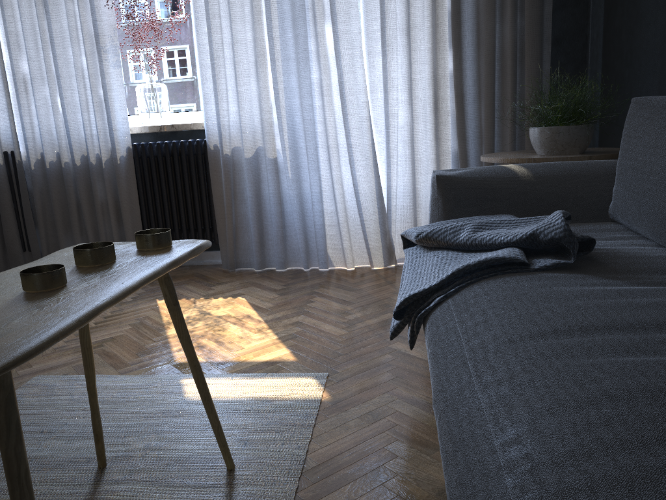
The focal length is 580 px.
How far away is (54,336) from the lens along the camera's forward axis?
0.69 meters

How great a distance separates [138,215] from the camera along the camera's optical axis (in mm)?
3331

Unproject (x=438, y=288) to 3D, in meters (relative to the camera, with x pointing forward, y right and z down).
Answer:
(1.38, 0.25, 0.07)

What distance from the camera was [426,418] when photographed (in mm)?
1522

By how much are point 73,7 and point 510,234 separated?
2758mm

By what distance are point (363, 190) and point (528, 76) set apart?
3.28 feet

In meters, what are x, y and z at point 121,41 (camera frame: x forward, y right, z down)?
(3.49, -1.28, -1.31)

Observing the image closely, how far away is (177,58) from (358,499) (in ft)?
9.85

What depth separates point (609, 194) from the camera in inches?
72.5

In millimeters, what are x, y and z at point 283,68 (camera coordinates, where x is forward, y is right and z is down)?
(3001, -256, -994)

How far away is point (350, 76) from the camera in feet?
9.69

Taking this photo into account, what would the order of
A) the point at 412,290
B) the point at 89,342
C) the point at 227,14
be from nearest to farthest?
1. the point at 89,342
2. the point at 412,290
3. the point at 227,14

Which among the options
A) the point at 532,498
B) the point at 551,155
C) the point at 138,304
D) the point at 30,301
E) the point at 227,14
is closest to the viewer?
the point at 532,498

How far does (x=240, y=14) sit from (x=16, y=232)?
1.83 meters

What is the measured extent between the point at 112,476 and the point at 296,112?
2.18 metres

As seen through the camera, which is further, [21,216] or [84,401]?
[21,216]

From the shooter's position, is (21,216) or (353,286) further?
(21,216)

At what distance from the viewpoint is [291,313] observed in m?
2.47

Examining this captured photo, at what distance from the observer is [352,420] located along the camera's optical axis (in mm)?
1538

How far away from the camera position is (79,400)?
5.74 ft

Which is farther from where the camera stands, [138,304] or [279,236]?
[279,236]

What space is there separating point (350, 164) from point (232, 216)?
725mm

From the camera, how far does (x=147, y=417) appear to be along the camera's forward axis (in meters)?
1.61
